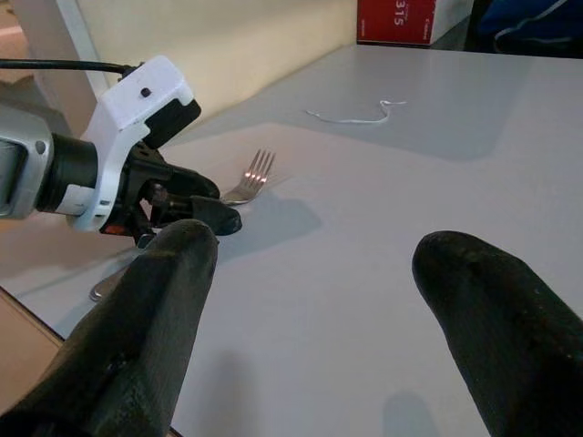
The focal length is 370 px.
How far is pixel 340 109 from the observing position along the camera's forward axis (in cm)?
47.1

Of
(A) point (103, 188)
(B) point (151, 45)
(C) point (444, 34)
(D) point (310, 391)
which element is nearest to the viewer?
(D) point (310, 391)

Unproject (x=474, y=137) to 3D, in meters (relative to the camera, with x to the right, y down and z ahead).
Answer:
(0.190, -0.081, 0.385)

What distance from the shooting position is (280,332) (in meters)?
0.213

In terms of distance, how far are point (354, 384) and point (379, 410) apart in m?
0.016

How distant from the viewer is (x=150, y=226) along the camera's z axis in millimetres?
248

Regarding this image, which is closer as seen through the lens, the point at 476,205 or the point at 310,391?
the point at 310,391

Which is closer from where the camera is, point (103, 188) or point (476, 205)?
point (103, 188)

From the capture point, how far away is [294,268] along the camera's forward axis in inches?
9.97

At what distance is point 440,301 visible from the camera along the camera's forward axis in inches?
3.47

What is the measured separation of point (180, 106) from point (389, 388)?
200mm

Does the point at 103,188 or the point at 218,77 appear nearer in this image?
the point at 103,188

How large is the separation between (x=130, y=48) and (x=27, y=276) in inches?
9.33

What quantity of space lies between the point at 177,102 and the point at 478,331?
0.208 metres

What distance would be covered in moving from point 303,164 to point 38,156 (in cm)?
22.7

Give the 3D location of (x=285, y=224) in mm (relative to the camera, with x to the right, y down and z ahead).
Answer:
(-5, 7, 293)

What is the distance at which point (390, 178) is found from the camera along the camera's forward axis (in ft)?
1.096

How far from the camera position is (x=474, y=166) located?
0.341 m

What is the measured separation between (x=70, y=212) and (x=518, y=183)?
340mm

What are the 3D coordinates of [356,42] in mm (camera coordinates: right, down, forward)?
(131, -352, 749)

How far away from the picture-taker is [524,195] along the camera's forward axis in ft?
0.982

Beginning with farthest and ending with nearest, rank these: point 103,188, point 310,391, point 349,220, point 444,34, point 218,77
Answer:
point 444,34 → point 218,77 → point 349,220 → point 103,188 → point 310,391

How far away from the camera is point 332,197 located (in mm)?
319
